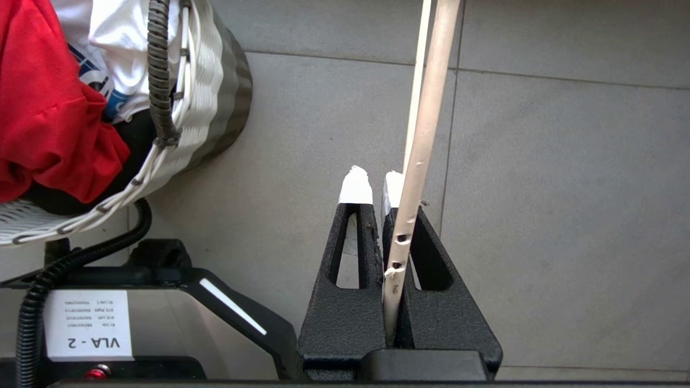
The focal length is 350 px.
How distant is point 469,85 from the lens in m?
0.655

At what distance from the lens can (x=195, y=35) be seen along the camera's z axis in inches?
12.00

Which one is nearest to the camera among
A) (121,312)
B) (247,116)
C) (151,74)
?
(151,74)

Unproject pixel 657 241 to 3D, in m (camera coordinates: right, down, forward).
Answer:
(0.664, 0.103, 0.737)

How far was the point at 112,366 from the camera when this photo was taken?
1.460ft

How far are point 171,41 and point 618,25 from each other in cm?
76.8

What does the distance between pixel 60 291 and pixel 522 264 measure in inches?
30.57

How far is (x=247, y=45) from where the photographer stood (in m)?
0.626

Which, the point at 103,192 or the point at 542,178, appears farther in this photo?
the point at 542,178

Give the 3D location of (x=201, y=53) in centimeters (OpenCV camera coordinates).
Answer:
(-13.7, -13.3, 33.3)

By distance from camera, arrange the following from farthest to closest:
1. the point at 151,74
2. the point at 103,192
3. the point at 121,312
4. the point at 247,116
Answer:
the point at 247,116, the point at 121,312, the point at 103,192, the point at 151,74

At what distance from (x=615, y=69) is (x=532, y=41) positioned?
0.179 metres

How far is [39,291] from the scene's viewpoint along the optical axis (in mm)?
407

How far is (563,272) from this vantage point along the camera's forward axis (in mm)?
735

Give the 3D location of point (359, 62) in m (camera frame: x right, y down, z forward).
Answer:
(0.024, -0.238, 0.640)

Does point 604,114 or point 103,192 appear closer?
point 103,192

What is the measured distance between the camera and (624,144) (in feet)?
2.287

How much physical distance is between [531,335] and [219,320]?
25.82 inches

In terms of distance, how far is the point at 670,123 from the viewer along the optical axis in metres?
0.696

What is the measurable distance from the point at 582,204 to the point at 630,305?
266 millimetres

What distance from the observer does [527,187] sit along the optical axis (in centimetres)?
69.9

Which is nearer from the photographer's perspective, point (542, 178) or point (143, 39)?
point (143, 39)

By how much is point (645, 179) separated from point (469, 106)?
0.410 meters
